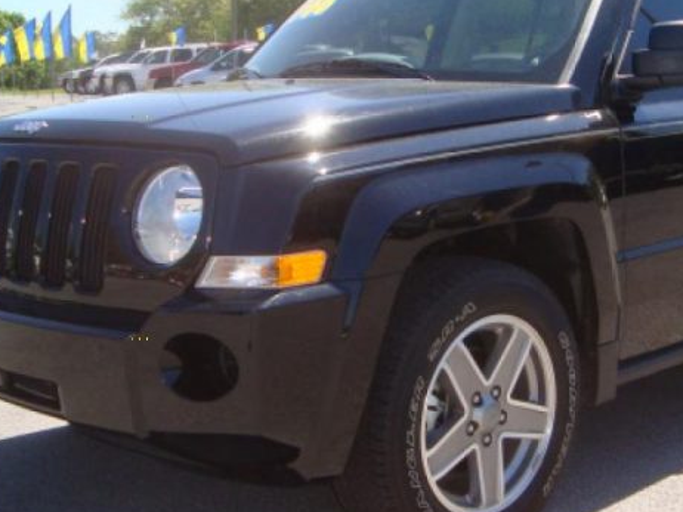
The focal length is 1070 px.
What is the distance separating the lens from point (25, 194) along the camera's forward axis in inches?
121

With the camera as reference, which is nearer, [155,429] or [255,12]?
[155,429]

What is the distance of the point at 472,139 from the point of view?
305 centimetres

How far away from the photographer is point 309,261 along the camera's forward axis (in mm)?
2661

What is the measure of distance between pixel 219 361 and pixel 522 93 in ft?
4.27

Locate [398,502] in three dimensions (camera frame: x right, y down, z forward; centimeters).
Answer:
(15, 66, 288)

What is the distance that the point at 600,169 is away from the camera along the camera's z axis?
132 inches

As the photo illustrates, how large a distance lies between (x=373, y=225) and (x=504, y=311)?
1.88 ft

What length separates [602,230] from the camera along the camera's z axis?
10.9ft

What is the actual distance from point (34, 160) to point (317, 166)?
2.88 feet

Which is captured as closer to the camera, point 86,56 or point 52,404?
point 52,404

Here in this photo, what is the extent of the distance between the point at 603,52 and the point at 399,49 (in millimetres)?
780

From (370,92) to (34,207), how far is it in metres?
1.03

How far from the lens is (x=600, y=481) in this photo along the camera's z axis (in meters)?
3.73

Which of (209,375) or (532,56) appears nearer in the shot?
(209,375)

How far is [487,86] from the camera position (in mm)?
3372

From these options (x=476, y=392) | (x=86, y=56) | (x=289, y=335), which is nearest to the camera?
(x=289, y=335)

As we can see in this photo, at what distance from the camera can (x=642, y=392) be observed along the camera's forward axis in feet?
15.7

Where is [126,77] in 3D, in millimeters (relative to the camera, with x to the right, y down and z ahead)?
(-8098, -6738, 41238)

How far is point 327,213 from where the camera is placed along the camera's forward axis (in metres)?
2.69

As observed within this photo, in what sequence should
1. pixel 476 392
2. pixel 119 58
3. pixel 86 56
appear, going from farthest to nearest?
pixel 86 56 → pixel 119 58 → pixel 476 392

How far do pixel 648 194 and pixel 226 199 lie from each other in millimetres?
1566

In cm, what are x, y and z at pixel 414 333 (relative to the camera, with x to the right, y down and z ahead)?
(20, 21, 285)
